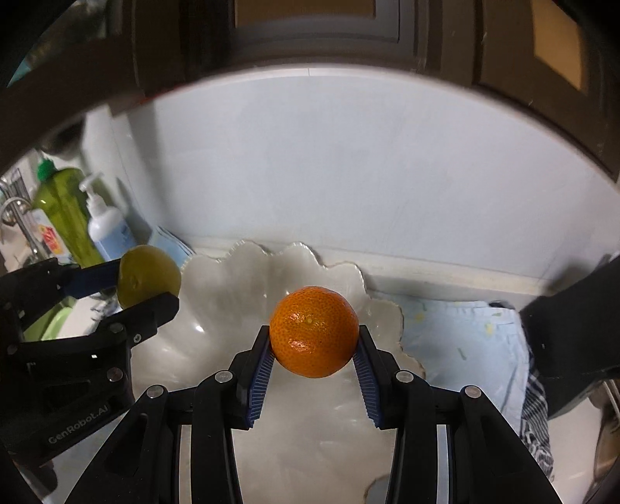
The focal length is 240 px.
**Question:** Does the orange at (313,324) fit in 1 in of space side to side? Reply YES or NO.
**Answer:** NO

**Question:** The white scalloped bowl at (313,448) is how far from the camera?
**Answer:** 16.3 cm

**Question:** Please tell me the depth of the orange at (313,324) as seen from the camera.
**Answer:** 9.5 cm

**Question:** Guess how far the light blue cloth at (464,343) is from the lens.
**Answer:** 22.3 cm

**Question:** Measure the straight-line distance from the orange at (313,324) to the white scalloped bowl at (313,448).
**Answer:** 15.0 cm

